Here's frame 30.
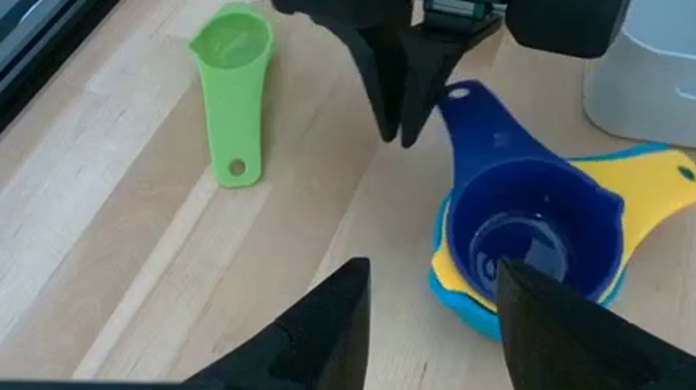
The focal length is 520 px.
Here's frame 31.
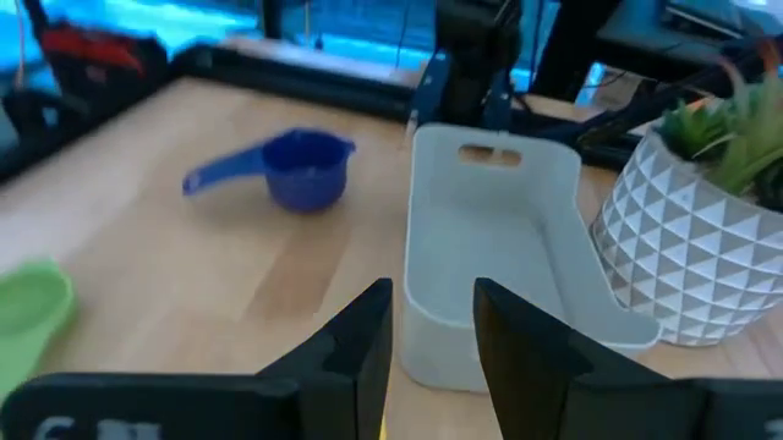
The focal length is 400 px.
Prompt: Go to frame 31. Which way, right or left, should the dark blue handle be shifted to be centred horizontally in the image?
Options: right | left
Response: right

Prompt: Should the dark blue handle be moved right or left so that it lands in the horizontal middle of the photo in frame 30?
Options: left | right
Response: left

